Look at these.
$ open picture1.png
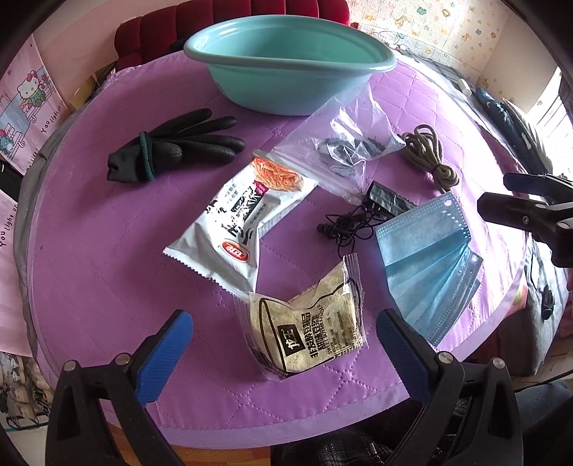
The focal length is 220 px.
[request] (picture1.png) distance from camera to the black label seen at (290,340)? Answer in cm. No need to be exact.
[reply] About 13 centimeters.
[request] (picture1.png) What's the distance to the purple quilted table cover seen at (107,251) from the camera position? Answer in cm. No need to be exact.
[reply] About 17 centimeters.
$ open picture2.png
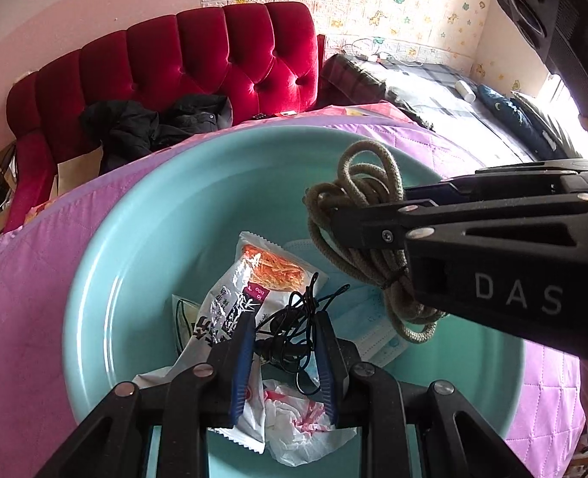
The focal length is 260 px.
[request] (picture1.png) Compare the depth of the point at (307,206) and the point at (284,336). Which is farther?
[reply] The point at (307,206).
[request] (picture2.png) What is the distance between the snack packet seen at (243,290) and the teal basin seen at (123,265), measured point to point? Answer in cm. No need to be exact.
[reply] About 8 centimeters.
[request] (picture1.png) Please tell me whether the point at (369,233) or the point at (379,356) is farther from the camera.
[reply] The point at (369,233).
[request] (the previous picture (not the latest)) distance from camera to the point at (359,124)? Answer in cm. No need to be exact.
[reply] About 19 centimeters.
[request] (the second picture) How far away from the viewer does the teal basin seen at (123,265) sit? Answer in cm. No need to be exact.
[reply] About 14 centimeters.
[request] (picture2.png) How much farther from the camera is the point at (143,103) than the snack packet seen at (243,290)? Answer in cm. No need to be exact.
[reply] About 56 centimeters.
